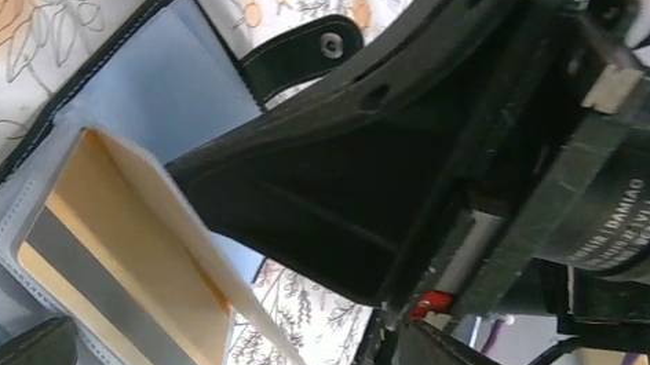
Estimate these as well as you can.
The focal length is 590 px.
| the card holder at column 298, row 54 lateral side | right |
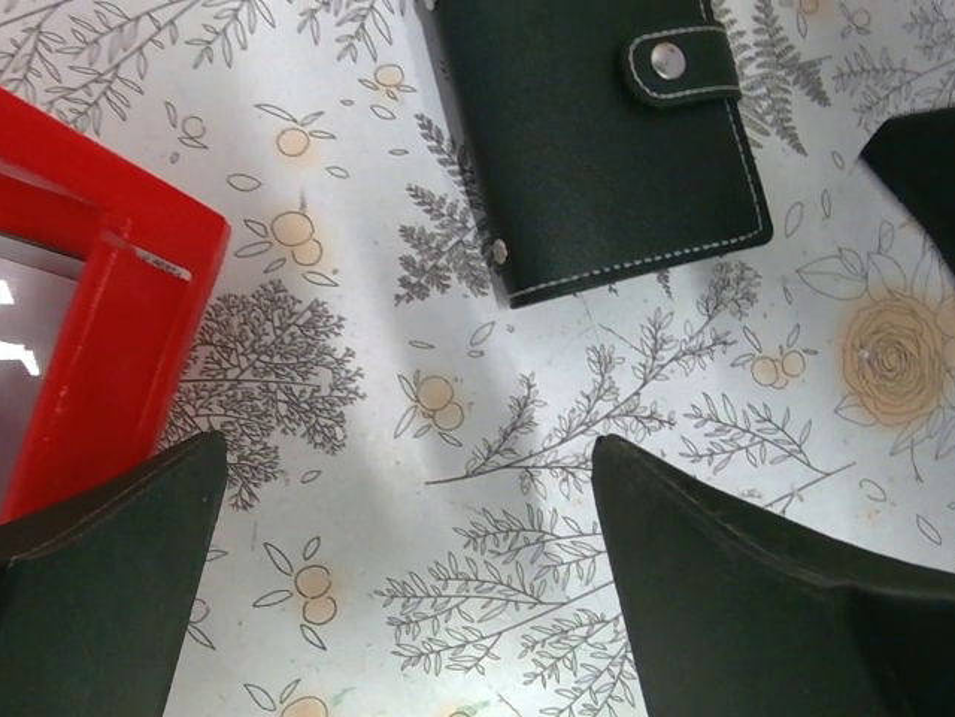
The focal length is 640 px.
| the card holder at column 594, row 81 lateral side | right |
